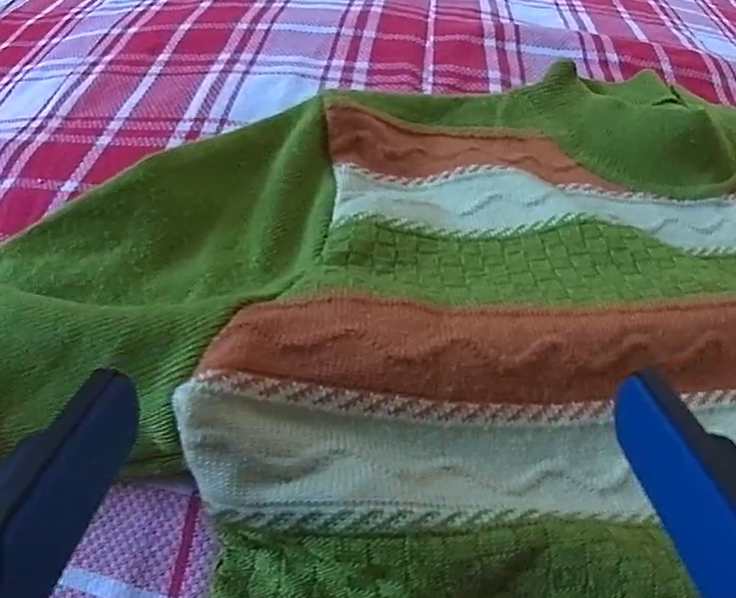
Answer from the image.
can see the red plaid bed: yes
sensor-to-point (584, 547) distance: 4.9 inches
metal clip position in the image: can't see any metal clip
